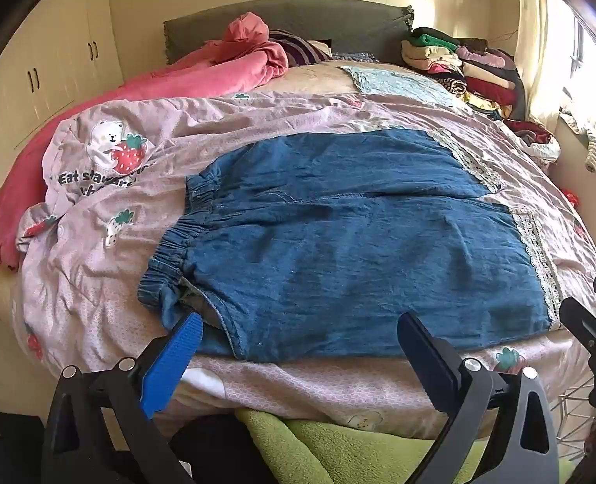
### At what distance from the camera does the pink strawberry-print quilt at <263, 115> appear in m? Digits only.
0.445

### Which has the larger distance to the camera, the spot at pixel <391, 188> or the pink blanket at <209, 68>?
pink blanket at <209, 68>

### The pink blanket at <209, 68> to the green blanket at <342, 450>, how far in m? Digits only.
0.977

### ok so the spot at pixel <368, 150> and the green blanket at <342, 450>, which one is further away from the camera in this shot
spot at pixel <368, 150>

